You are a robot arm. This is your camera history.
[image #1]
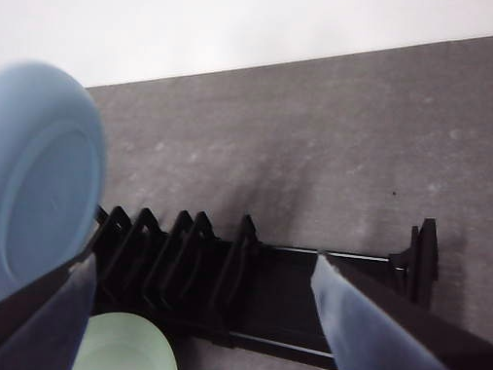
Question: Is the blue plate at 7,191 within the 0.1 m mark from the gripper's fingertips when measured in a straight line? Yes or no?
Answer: no

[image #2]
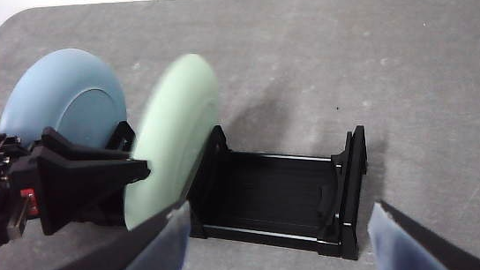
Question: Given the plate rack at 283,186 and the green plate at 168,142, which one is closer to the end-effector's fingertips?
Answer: green plate

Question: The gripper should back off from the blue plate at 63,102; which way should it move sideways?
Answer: right

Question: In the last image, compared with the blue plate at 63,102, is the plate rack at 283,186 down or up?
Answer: down

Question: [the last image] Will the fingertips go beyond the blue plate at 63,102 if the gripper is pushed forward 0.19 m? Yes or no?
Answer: no

